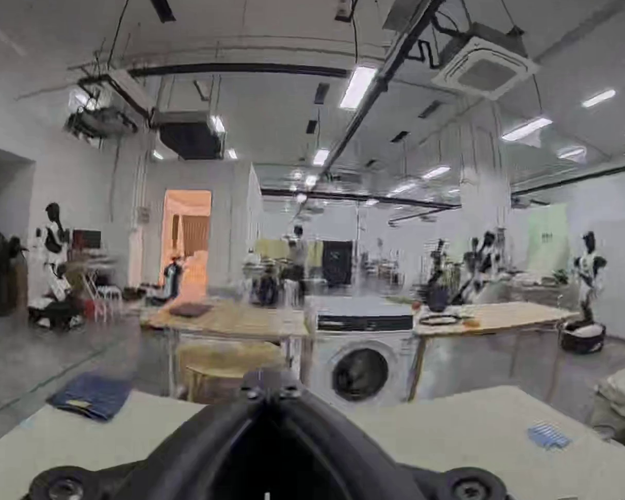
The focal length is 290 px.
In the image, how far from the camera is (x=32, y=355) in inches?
70.58

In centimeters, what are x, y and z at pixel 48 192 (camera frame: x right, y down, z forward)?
(-444.3, -97.1, 355.4)

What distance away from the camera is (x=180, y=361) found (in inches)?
65.70

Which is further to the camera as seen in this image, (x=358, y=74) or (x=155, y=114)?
(x=155, y=114)

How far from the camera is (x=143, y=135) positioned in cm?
541.9

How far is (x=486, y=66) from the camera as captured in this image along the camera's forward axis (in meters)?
2.608

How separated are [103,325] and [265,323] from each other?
9.439 feet

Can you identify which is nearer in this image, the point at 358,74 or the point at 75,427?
the point at 75,427

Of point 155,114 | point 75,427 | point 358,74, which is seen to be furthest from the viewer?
point 155,114

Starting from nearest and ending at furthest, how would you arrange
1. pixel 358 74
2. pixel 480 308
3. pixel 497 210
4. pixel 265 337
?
pixel 265 337 < pixel 480 308 < pixel 358 74 < pixel 497 210

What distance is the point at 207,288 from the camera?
627.5 centimetres

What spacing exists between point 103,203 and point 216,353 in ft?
17.303

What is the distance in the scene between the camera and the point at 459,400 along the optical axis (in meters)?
1.128

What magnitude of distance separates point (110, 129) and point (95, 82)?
1590 millimetres

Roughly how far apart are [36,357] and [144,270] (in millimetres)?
4412

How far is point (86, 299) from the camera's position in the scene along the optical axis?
137.57 inches

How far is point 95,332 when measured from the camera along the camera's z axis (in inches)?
112.77

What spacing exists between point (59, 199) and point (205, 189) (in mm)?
3232

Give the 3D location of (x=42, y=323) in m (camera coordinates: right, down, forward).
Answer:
(-3.201, 0.951, 2.436)

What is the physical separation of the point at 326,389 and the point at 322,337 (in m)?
0.332

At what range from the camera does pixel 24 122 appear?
2723 mm

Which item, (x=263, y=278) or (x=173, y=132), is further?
(x=173, y=132)

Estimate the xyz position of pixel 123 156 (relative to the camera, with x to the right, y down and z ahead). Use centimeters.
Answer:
(-405.9, -206.9, 527.6)
